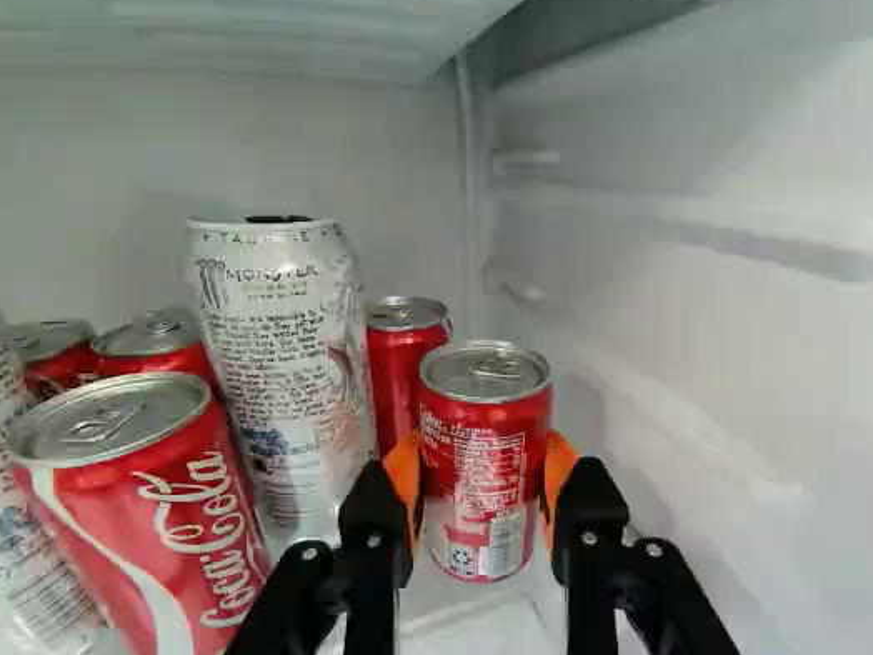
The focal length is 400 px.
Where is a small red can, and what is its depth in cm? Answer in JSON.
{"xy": [483, 445], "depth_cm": 14.8}
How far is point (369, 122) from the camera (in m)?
0.29
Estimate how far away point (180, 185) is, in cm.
27.7
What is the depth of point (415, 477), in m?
0.16
